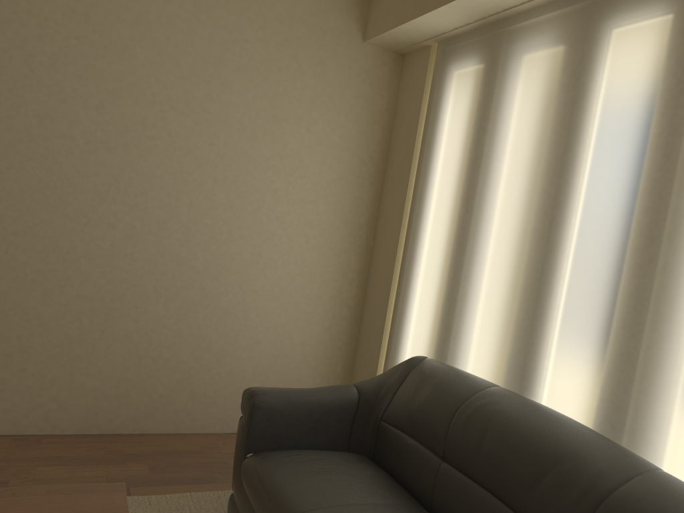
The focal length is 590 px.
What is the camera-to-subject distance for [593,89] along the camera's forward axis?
2379 millimetres

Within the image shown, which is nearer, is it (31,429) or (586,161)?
(586,161)

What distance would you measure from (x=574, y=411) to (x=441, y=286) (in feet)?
3.53

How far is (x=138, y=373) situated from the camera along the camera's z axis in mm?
3518

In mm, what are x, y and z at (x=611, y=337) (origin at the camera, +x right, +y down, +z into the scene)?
(985, 296, 2164)

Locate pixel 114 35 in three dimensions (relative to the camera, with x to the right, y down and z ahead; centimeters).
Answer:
(-124, -120, 323)

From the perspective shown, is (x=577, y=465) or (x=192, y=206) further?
(x=192, y=206)

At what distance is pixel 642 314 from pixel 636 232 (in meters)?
0.29

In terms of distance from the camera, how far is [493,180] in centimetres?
289

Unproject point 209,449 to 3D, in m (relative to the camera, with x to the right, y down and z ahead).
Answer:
(-0.78, 1.14, 3.51)

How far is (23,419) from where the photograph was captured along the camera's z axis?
130 inches

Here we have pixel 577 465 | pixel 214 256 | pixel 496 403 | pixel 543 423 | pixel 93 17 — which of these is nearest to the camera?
pixel 577 465

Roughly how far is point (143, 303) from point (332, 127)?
5.24 feet

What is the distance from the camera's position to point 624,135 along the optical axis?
7.26 ft

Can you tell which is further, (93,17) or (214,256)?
(214,256)

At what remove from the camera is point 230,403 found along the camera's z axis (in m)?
3.77

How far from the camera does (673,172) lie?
79.2 inches

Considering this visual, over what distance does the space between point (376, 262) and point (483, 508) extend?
6.89ft

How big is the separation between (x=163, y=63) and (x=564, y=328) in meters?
2.54

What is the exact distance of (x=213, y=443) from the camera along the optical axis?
3.60 metres

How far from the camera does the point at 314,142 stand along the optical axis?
3763mm

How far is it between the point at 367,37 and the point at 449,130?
94 centimetres

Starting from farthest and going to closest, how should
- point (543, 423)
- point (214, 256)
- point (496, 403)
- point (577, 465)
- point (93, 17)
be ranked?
point (214, 256) → point (93, 17) → point (496, 403) → point (543, 423) → point (577, 465)
